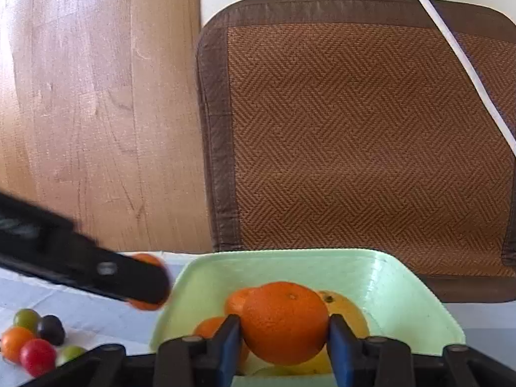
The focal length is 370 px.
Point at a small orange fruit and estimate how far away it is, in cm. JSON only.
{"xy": [284, 316], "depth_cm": 12.9}
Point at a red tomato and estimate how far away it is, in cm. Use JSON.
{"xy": [38, 356], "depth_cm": 20.9}
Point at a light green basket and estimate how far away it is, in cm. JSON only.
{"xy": [394, 301], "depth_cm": 27.6}
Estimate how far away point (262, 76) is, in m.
0.363
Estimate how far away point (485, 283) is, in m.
0.355
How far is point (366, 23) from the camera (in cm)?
32.9
